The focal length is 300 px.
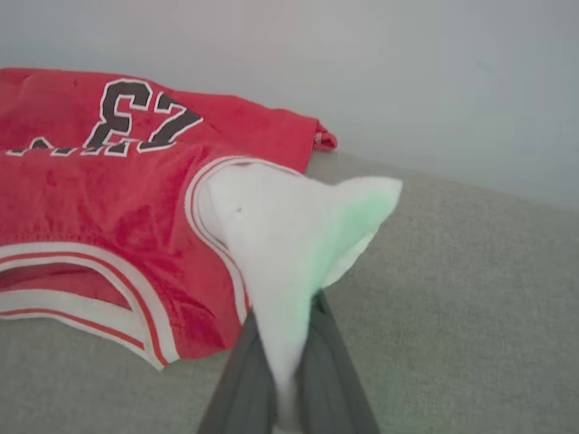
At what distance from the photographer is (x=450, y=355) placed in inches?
7.84

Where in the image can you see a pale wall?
(439,72)

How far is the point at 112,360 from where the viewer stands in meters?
0.185

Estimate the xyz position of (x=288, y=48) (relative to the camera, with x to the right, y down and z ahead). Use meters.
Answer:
(-0.001, -0.180, 0.319)

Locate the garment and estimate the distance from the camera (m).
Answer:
(47, 204), 0.212 m

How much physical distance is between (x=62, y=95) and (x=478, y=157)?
0.478 meters

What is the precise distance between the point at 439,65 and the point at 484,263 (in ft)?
0.660

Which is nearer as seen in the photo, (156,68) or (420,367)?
(420,367)

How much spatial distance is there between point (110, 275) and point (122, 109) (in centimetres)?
16.3

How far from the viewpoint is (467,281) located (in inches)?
8.98

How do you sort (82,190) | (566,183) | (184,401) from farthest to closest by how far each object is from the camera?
(566,183), (82,190), (184,401)

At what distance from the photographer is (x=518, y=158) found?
38.6 cm

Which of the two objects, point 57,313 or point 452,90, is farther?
point 452,90

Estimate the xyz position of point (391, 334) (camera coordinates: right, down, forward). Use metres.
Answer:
(0.068, 0.080, 0.203)

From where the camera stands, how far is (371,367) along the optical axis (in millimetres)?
192

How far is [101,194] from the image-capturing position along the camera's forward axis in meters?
0.212

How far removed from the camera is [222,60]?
34.6 centimetres

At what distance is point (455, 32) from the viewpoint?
0.899 feet

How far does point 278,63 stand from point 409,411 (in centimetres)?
34.1
